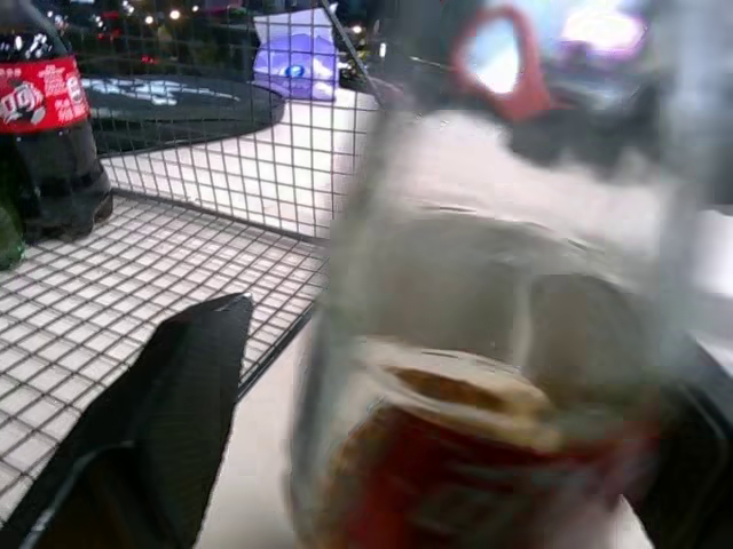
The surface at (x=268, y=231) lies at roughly 30.0 centimetres from the camera.
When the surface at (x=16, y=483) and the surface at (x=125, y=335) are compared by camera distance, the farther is the surface at (x=125, y=335).
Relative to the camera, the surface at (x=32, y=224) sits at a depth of 25.2 centimetres.
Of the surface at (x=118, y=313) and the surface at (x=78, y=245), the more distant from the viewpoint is the surface at (x=78, y=245).
